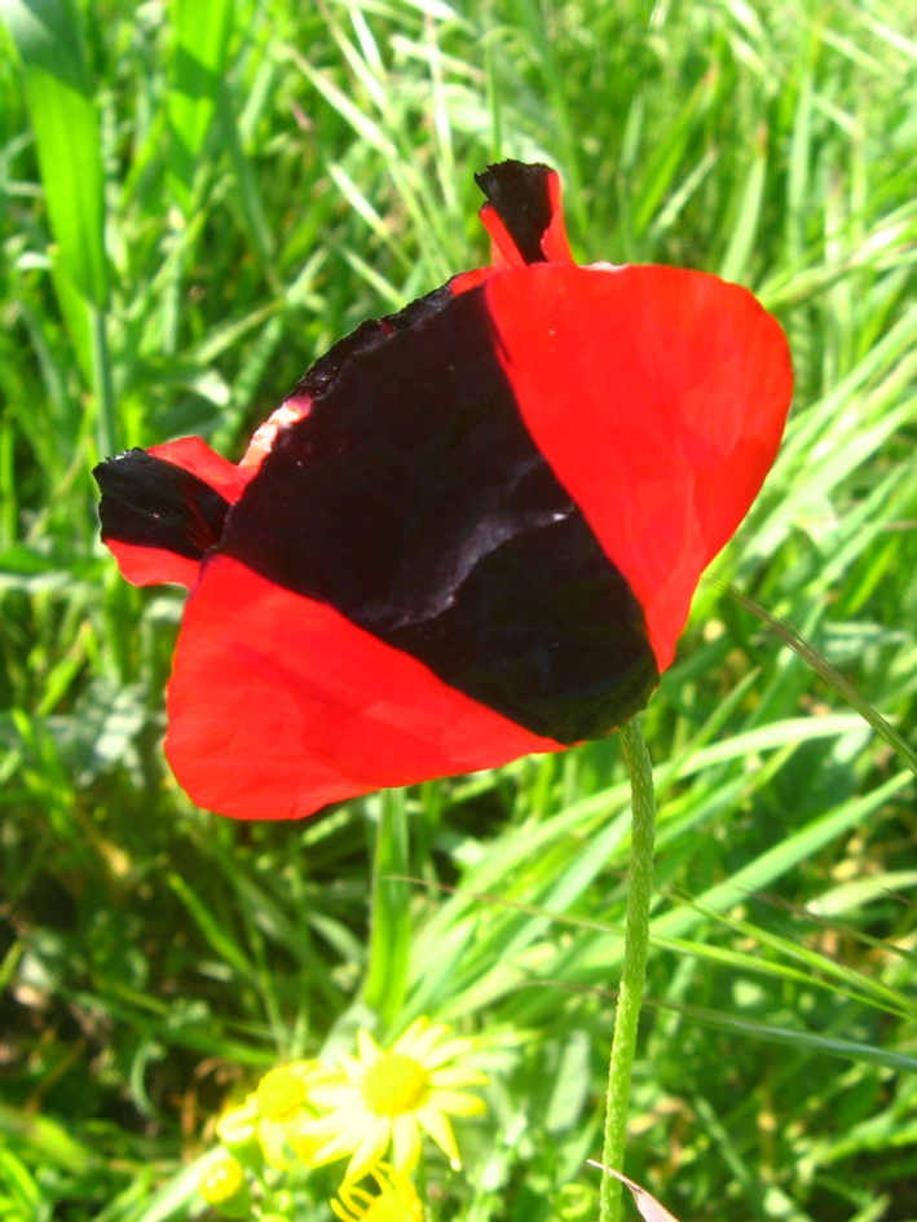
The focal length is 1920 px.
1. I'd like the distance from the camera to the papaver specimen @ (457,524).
17.1 cm
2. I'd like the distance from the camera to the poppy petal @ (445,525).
17.1 cm
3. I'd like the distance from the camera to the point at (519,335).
16.3 cm
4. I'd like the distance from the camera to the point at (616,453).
16.7 cm
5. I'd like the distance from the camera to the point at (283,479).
16.7 cm
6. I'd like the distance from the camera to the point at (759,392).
16.6 cm
